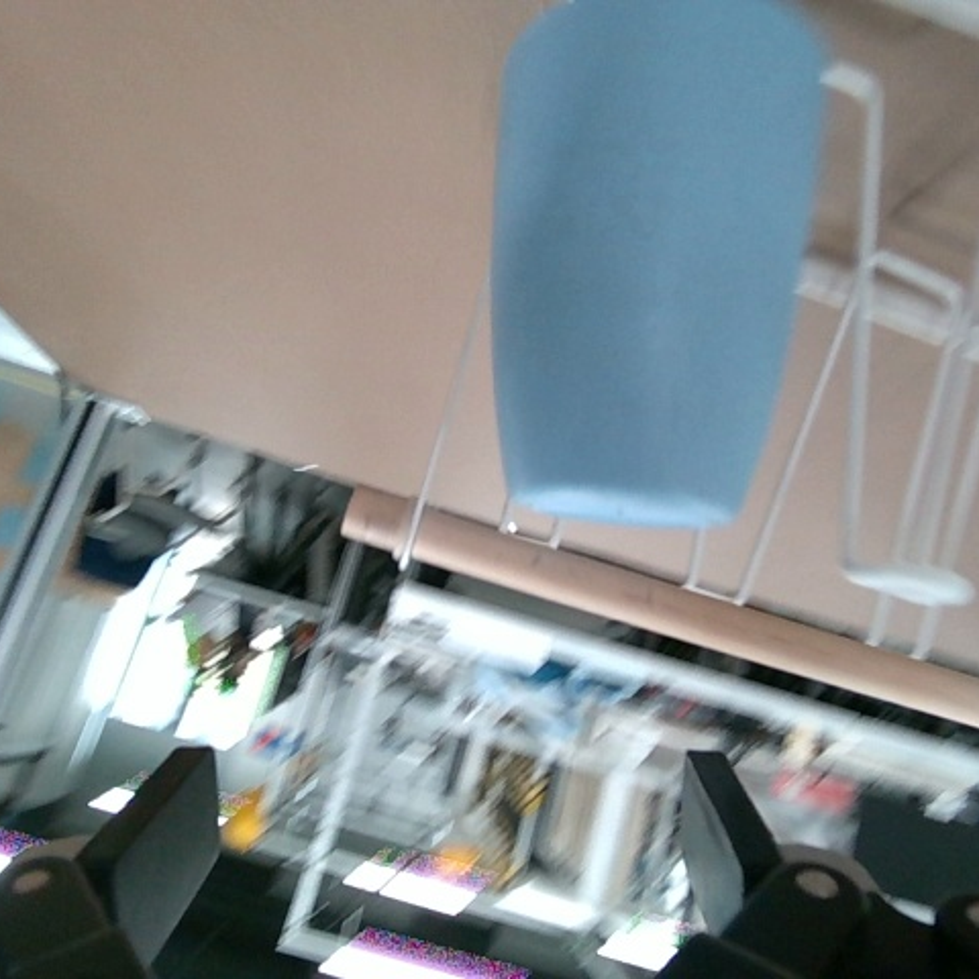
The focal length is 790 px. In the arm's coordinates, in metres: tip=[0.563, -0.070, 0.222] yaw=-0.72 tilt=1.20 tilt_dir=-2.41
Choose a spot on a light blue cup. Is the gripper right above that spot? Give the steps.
Light blue cup: at (663, 121)
Where the gripper would land: above the image
Error right in the image: about 0.007 m
Error up in the image: about 0.046 m (measured parallel to the ground, though from here the point appears below the landing spot)
Image right, in the arm's axes = (cos(yaw), sin(yaw)) = (cos(-0.72), sin(-0.72)) = (0.752, -0.659)
Image up, in the arm's axes = (-sin(yaw), cos(yaw)) = (0.659, 0.752)
Move = error right * image right + error up * image up = 0.007 * (0.752, -0.659) + 0.046 * (0.659, 0.752) = (0.036, 0.030) m
New position = tip + move = (0.563, -0.070) + (0.036, 0.030) = (0.599, -0.040) m
Distance to move = sqrt(0.036^2 + 0.030^2) = 0.047 m
Lined up (within 0.02 m)? 0.047 >= 0.02, so no
